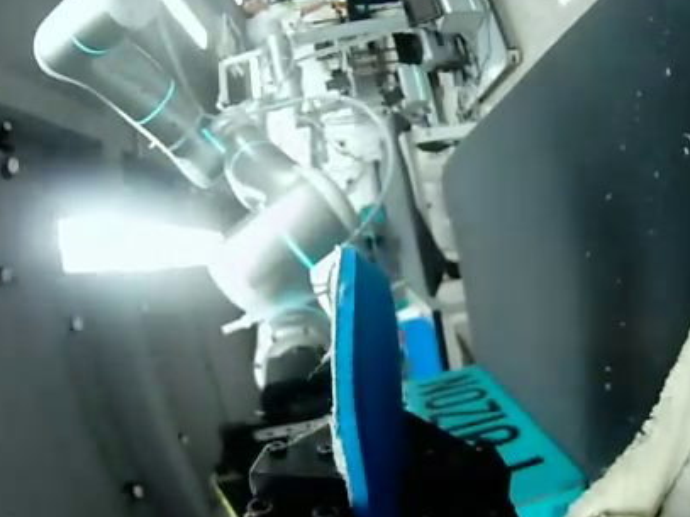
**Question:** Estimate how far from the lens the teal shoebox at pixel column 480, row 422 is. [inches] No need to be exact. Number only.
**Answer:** 16

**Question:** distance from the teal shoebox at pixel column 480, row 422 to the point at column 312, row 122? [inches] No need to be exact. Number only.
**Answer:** 78

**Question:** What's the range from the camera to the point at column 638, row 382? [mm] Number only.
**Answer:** 172

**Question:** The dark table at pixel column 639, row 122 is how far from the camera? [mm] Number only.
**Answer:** 140

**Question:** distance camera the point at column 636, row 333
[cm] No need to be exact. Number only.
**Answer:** 17

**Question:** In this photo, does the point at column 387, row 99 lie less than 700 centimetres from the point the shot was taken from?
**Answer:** yes

